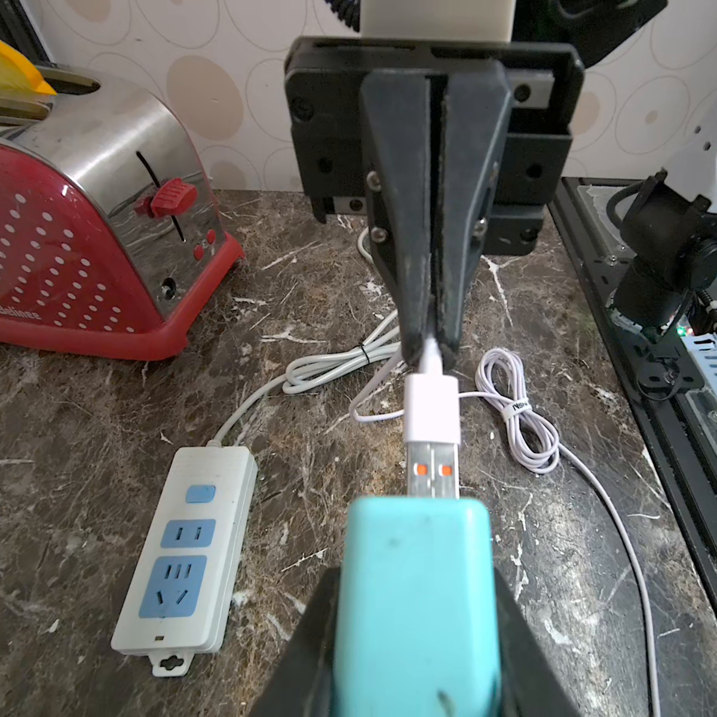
- How far from the camera would you say the white power strip located at (x=183, y=552) is? Answer in a sentence.
- From where the picture was taken, the white power strip located at (x=183, y=552) is about 27.4 cm away.
- Set the gripper width for the white power strip located at (x=183, y=552): how wide is it? Answer in a sentence.
- The true width of the white power strip located at (x=183, y=552) is 6.5 cm.
- What's nearer the camera in this picture, the teal charger adapter located at (x=414, y=591) or the USB plug located at (x=432, y=407)? Answer in a sentence.
- Depth-wise, of the teal charger adapter located at (x=414, y=591) and the USB plug located at (x=432, y=407), the nearer is the teal charger adapter.
